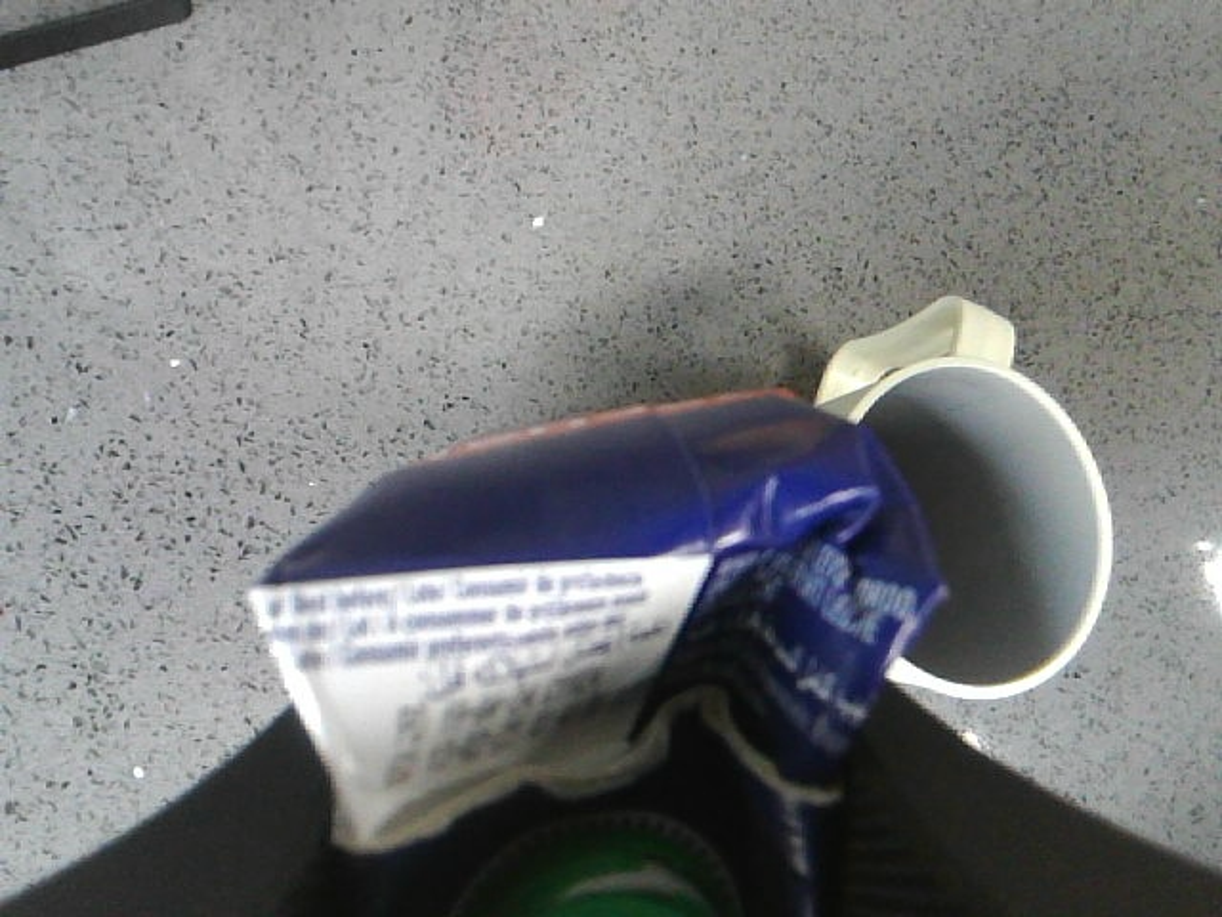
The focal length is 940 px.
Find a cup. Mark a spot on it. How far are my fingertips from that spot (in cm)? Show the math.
Where the fingertips would meet: at (607, 687), depth ≈ 11.6 cm
Cup: at (995, 459), depth ≈ 26.6 cm
Ahead = object depth - fingertip depth = 26.6 - 11.6 = 15.0 cm
Right of the fingertips ≈ 10.8 cm
Down from the fingertips ≈ -2.2 cm
Total distance = √(ahead² + right² + down²) = √(15.0² + 10.8² + (-2.2)²) = 18.6 cm
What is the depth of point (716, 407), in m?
0.085
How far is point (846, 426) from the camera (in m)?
0.081
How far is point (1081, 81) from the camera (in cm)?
39.6
